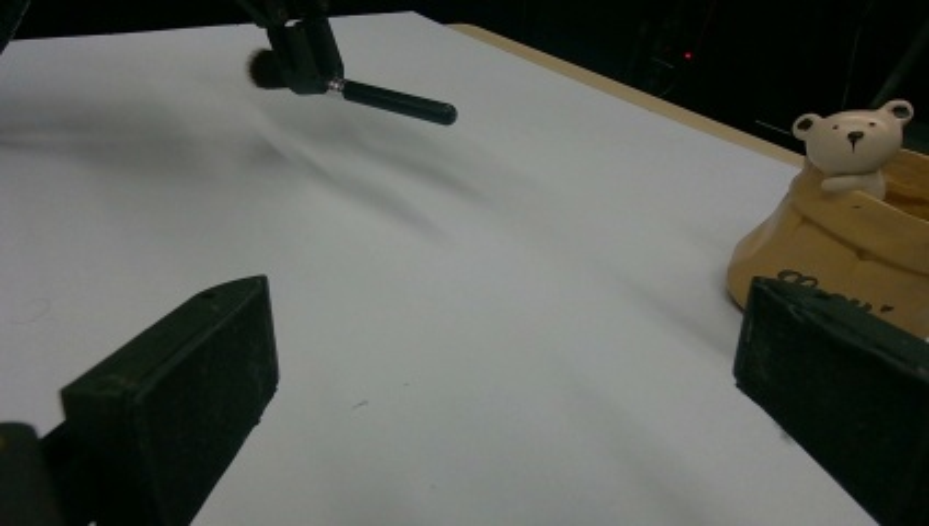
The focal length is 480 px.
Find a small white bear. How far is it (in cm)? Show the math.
Location: (853, 139)
Opposite edges: (851, 112), (863, 190)
Span in pixels = sqrt((863 - 851)^2 + (190 - 112)^2) = 79 px
True span ≈ 3.0 cm
Depth = focal length * true span / span in pixels = 480 * 3.0 / 79 = 18.2 cm
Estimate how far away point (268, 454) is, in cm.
16.3
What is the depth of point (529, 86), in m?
0.47
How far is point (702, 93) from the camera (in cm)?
183.2
